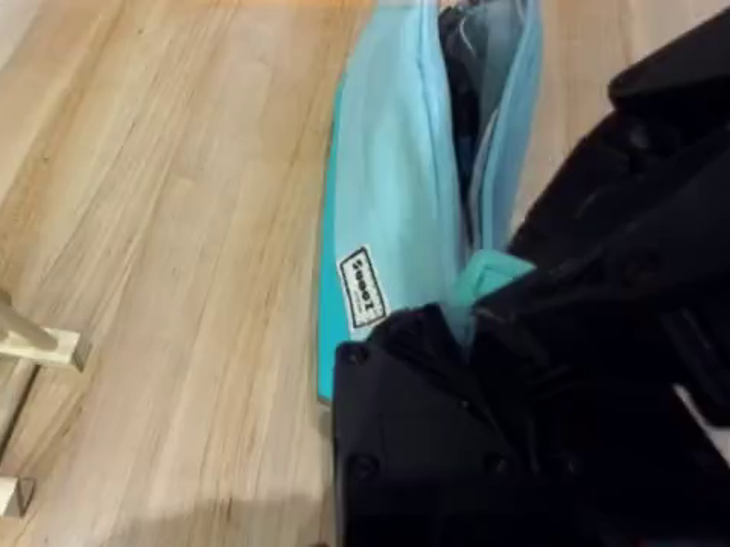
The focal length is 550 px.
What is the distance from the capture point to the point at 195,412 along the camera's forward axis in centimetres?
25.6

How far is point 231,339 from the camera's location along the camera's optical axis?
10.79 inches

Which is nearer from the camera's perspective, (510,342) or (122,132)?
(510,342)

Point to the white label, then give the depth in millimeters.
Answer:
(361, 286), 189 millimeters

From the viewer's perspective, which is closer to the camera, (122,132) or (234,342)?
(234,342)

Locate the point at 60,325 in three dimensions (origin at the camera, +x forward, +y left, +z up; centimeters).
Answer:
(27.5, 15.7, -2.7)

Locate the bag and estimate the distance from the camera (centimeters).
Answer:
[391,228], 18.1 centimeters

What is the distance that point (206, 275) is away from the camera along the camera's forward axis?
0.951ft

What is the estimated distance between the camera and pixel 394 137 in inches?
7.42

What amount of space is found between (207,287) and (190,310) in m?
0.015

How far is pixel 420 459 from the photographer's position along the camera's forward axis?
4.00 inches

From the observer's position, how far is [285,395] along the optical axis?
0.858 feet

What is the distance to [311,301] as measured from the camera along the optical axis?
0.285 metres

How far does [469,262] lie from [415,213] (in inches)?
1.05

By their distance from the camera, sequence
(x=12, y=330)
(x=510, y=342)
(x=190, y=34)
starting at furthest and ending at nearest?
1. (x=190, y=34)
2. (x=12, y=330)
3. (x=510, y=342)

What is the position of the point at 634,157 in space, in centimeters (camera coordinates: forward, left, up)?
(16.4, -7.6, 3.3)

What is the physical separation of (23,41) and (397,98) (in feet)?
1.055

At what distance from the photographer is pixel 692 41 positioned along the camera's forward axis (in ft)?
0.521

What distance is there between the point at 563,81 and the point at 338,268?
24.0 cm
